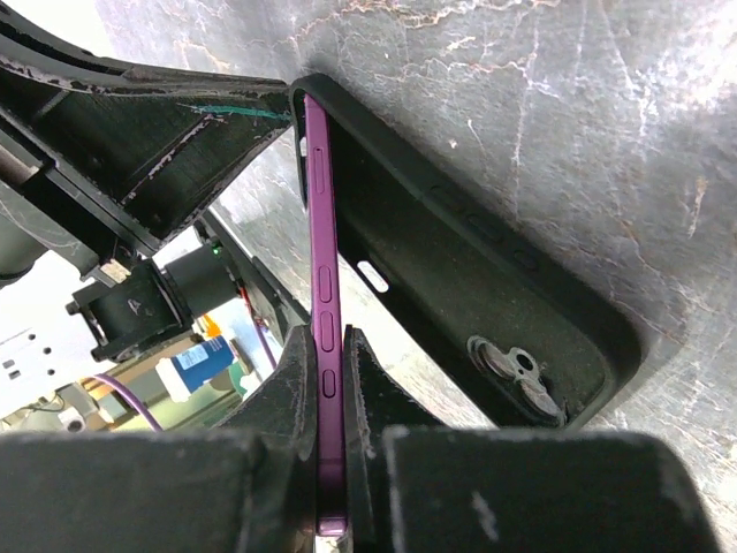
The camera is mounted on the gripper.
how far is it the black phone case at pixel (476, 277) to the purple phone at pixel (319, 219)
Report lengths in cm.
Somewhere around 5.1 cm.
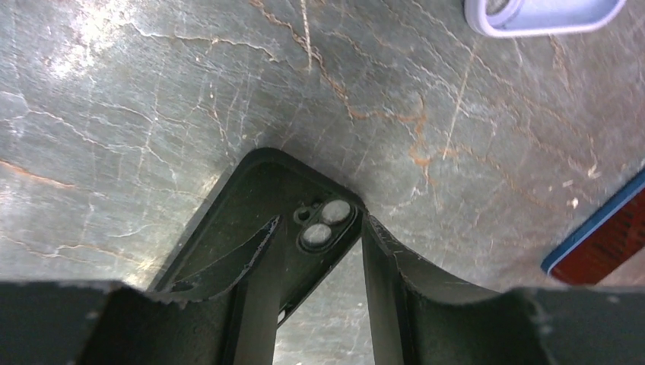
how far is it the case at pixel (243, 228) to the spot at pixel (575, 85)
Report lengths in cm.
Somewhere around 19.4 cm.
